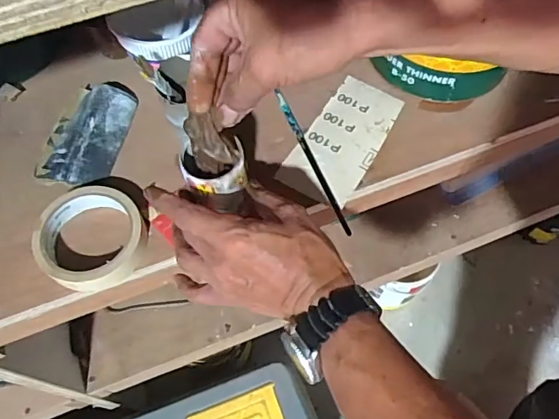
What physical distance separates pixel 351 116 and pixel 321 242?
0.672ft

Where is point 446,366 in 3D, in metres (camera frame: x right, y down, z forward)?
(0.377, 0.355, 1.103)

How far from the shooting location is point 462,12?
270mm

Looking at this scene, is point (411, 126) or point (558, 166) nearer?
point (411, 126)

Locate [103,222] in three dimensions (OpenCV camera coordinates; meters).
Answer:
(-0.169, 0.013, 0.471)

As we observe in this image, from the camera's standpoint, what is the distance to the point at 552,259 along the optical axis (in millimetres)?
1231

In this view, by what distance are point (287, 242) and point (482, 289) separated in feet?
3.229

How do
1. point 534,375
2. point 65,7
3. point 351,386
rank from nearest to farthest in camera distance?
point 65,7 → point 351,386 → point 534,375

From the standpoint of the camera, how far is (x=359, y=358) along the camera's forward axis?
303 mm

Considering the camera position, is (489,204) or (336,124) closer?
(336,124)

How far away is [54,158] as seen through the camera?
481mm

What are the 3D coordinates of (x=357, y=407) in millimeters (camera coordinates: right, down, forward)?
(47, 120, 297)

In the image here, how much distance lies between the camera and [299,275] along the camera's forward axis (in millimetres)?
346

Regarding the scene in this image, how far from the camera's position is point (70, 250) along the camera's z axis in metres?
0.454

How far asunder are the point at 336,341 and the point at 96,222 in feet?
0.896

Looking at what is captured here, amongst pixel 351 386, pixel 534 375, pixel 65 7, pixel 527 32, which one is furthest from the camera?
pixel 534 375

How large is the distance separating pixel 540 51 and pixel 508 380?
1.037 metres

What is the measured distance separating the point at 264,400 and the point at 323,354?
559mm

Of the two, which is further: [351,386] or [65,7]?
[351,386]

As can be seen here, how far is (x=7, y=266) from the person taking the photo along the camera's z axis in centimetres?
44.2

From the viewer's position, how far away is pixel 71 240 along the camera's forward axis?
0.467 metres

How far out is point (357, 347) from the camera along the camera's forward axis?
0.307 meters

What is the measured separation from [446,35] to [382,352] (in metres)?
0.192
